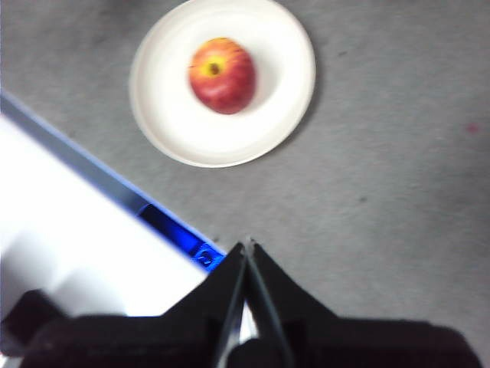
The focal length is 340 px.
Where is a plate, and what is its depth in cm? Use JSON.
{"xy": [197, 136], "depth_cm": 39.0}
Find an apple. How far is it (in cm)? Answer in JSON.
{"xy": [222, 70], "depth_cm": 33.3}
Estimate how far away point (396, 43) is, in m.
0.381
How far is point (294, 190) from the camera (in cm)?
37.5
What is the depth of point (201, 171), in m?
0.390
